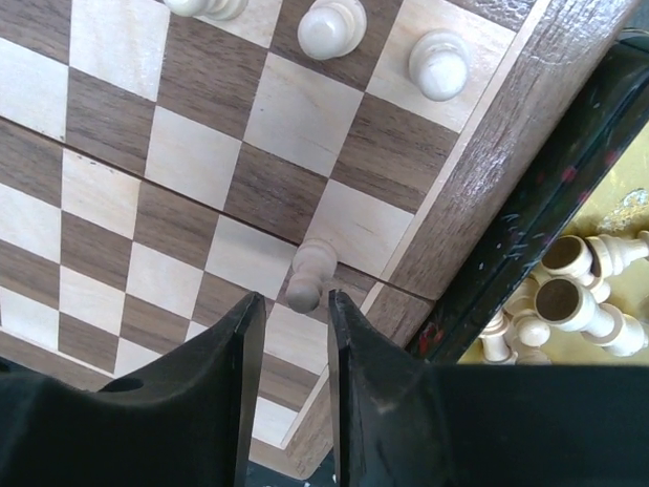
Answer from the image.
1. depth from camera for the light pawn located at <307, 273>
Around 14.8 centimetres.
2. Please compute the straight-line distance between the light pawn located at <307, 273> and the surface at <217, 202>.
roughly 4.3 centimetres
3. Is the surface at <217, 202> more remote from the camera than the surface at <90, 268>?
no
4. Could you work out the distance between the surface at <309, 286> and the surface at <448, 106>?
That's roughly 6.7 centimetres.
5. Check if the surface at <448, 106> is closer to camera than the surface at <358, 254>.
yes
6. Find the depth of the surface at <345, 318>.
The depth is 11.4 centimetres.
7. what is distance of the surface at <309, 286> to the camera
The surface at <309, 286> sits about 14.4 centimetres away.
